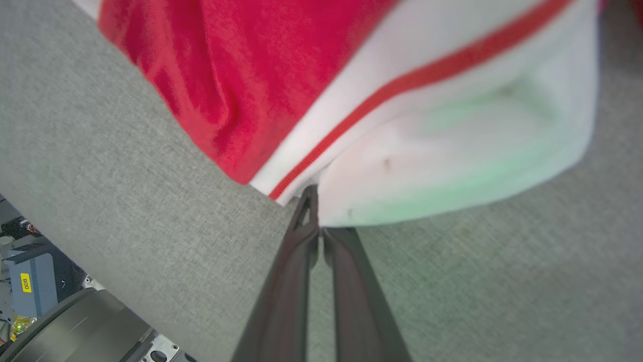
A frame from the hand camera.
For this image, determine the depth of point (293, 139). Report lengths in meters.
0.088 m

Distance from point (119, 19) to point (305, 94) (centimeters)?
6.8 cm

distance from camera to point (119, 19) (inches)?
3.1 in

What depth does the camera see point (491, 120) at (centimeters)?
7.5 cm

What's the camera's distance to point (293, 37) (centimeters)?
7.5 cm

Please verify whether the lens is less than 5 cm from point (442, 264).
No

